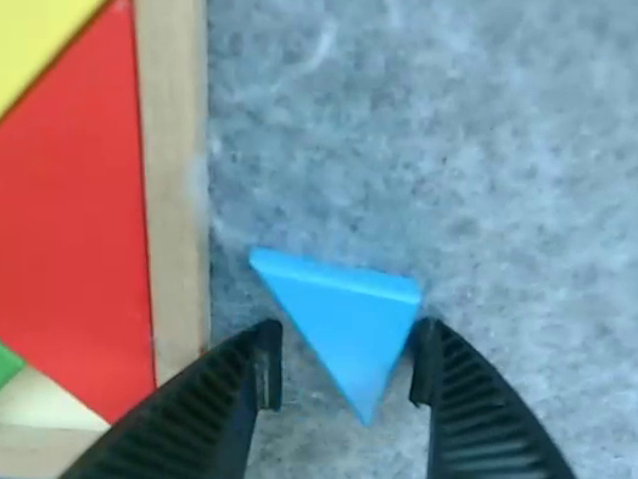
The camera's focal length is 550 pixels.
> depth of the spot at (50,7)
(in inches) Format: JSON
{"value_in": 3.2}
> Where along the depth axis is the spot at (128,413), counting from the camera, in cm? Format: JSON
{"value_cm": 9.1}
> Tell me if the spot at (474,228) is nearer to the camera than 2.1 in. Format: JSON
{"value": false}
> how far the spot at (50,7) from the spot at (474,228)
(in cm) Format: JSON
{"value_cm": 8.0}
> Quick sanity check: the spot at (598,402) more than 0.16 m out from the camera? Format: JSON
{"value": false}
